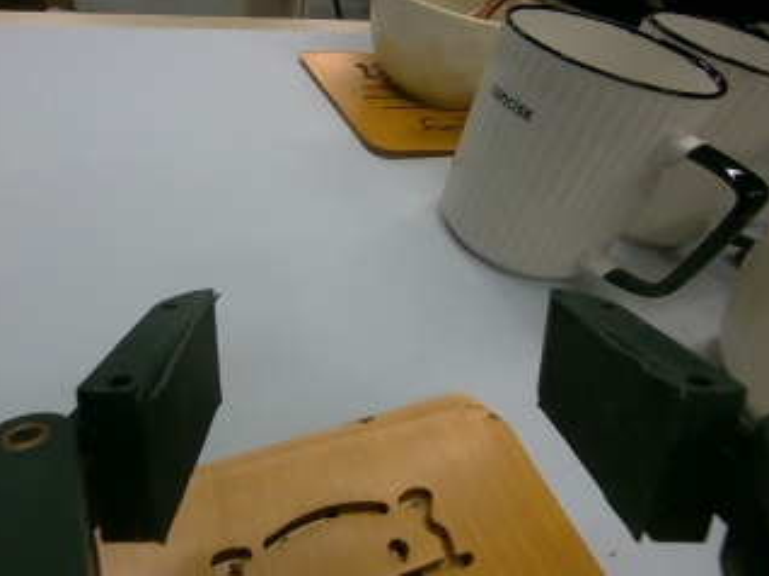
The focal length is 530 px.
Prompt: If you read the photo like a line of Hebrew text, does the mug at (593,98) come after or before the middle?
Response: before

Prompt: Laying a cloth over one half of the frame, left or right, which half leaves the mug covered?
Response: right

